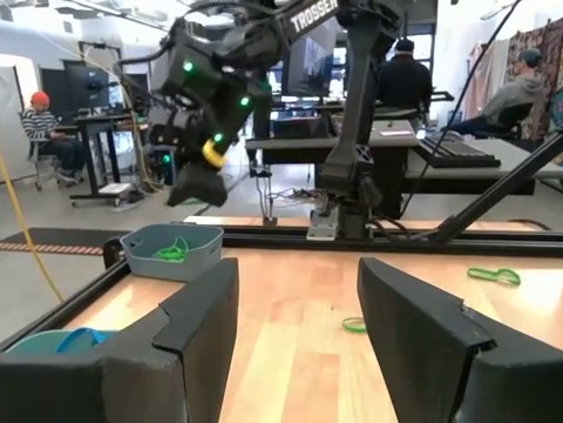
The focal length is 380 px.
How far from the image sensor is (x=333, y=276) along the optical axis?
584 mm

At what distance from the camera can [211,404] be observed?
7.5cm

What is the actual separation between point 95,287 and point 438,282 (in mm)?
497

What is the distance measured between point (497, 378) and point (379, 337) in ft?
0.135

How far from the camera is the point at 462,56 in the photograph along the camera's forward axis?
14.480 feet

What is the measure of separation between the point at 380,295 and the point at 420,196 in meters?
0.950

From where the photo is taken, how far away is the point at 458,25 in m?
4.318

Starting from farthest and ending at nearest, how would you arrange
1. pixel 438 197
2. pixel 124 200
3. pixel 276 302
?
pixel 124 200, pixel 438 197, pixel 276 302

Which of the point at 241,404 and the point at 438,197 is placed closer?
the point at 241,404

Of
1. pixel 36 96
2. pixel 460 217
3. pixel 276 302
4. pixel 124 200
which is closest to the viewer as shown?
pixel 276 302

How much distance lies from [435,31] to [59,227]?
451.7 cm

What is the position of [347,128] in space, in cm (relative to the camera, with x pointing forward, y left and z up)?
(64.0, -11.0, 13.8)

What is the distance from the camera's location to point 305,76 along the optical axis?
109.6 centimetres

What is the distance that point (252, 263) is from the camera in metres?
0.637

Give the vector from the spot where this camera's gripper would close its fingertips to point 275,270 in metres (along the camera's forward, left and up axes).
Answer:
(0.500, 0.017, -0.075)

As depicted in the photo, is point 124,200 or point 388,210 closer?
point 388,210

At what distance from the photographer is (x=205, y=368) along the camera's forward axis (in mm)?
69

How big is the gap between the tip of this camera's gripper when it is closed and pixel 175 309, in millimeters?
45

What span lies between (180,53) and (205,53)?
3.6 cm

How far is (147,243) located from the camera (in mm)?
656

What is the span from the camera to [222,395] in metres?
0.084

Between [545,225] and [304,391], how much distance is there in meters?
0.654

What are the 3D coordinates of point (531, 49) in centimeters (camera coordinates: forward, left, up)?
(388.7, -250.1, 161.4)

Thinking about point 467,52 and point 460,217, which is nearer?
point 460,217

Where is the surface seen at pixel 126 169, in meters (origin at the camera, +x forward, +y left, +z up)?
(4.857, 2.024, 0.541)

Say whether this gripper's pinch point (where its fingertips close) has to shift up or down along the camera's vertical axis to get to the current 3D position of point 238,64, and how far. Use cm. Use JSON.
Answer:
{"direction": "up", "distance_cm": 19.9}

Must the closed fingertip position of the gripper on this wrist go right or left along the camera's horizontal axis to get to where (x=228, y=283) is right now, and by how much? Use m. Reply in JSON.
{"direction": "left", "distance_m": 0.018}
